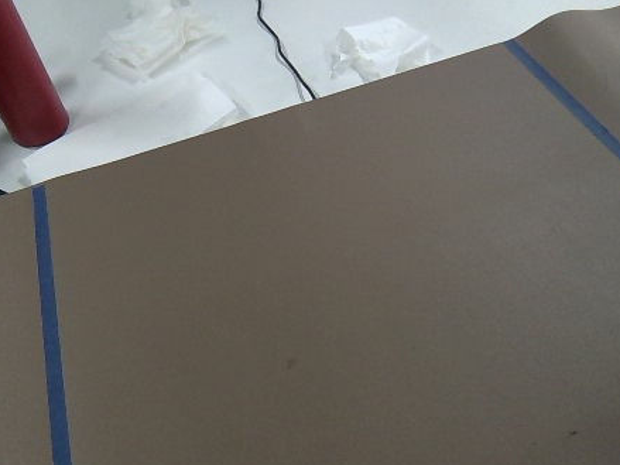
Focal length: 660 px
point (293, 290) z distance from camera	41.4 cm
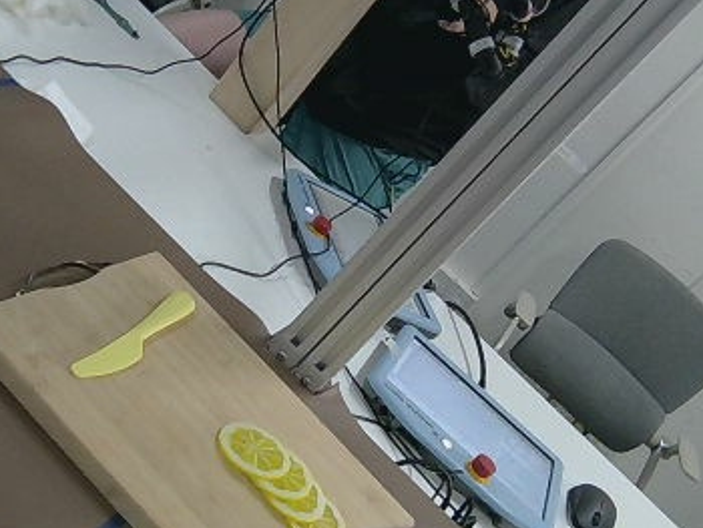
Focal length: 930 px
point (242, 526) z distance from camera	64.0 cm
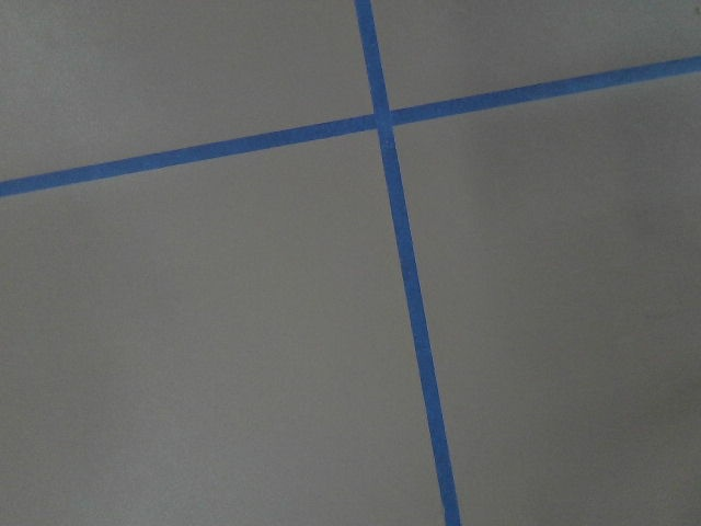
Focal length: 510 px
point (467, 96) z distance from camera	32.2 cm
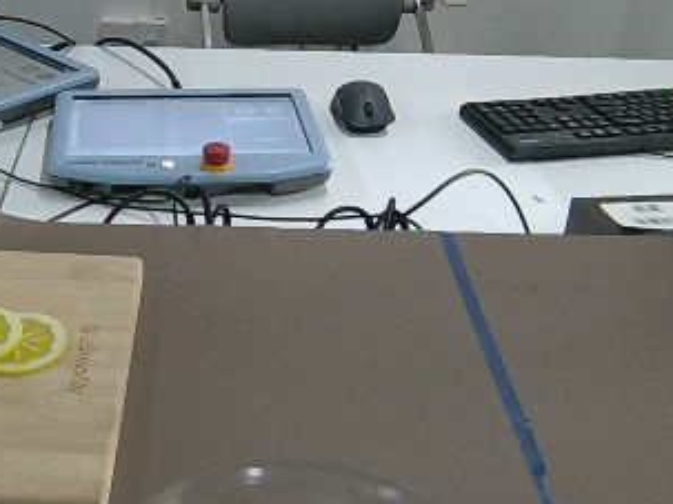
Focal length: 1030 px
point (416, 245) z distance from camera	80.0 cm
